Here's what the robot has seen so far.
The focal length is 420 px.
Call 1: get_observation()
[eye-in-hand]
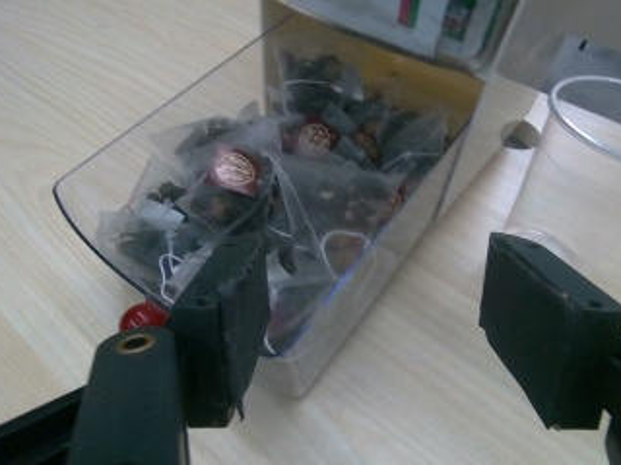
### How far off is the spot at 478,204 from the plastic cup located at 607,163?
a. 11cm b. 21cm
a. 11cm

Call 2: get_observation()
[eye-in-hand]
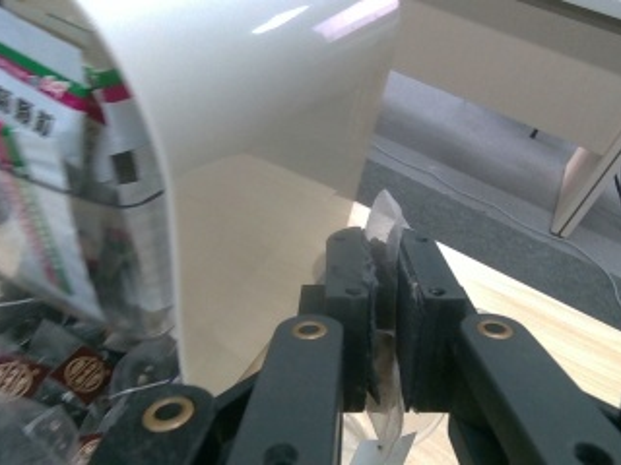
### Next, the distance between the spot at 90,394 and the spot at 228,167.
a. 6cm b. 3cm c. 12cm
c. 12cm

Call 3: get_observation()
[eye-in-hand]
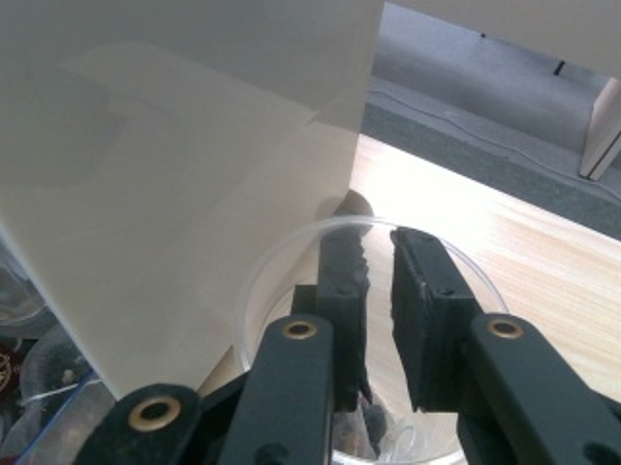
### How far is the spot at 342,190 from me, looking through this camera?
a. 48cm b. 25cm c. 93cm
b. 25cm

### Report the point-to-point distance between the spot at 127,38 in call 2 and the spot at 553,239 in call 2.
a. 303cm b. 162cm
b. 162cm

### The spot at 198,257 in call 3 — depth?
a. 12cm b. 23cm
a. 12cm

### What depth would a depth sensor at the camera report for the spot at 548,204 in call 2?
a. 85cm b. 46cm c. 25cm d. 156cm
d. 156cm

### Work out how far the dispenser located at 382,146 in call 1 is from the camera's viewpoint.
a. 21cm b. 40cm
a. 21cm

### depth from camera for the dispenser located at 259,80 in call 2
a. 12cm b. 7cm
a. 12cm

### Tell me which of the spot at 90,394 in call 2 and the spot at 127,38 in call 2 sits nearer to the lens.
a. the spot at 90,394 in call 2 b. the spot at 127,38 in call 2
b. the spot at 127,38 in call 2

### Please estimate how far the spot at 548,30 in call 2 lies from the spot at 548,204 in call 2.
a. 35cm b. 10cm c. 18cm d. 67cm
d. 67cm

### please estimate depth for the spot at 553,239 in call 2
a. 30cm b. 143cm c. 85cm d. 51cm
b. 143cm

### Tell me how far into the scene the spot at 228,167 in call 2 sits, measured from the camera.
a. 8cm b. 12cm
b. 12cm

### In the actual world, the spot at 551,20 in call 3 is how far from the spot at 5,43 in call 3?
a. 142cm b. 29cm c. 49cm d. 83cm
a. 142cm

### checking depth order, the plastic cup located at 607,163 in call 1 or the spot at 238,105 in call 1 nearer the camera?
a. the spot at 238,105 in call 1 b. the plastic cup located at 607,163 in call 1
b. the plastic cup located at 607,163 in call 1

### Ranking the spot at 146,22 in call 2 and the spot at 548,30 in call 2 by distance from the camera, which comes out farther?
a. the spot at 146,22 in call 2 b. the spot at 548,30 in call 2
b. the spot at 548,30 in call 2

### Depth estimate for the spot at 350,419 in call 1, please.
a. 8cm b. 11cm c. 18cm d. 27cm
c. 18cm

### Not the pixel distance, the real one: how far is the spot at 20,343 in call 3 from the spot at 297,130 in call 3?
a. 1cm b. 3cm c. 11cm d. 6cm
c. 11cm

